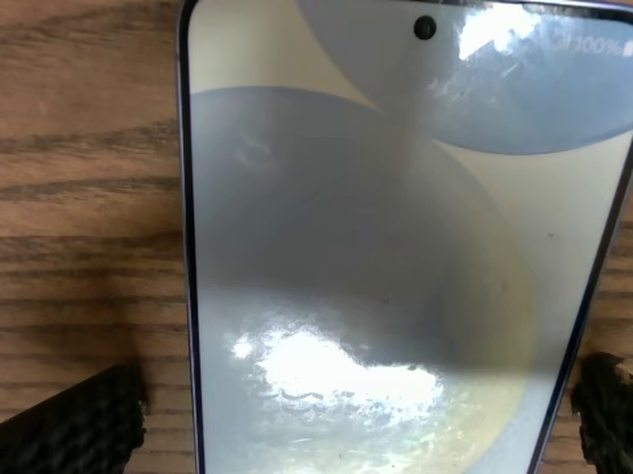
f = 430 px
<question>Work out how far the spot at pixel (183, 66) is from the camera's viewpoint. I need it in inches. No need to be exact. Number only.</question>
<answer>3</answer>
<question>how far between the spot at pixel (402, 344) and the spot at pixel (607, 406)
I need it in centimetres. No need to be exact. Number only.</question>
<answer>4</answer>
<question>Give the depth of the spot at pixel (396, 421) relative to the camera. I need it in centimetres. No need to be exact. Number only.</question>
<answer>9</answer>
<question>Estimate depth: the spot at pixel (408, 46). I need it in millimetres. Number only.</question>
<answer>67</answer>
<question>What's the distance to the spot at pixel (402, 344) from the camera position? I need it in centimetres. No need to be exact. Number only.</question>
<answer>9</answer>
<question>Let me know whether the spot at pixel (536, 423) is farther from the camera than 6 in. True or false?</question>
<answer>False</answer>
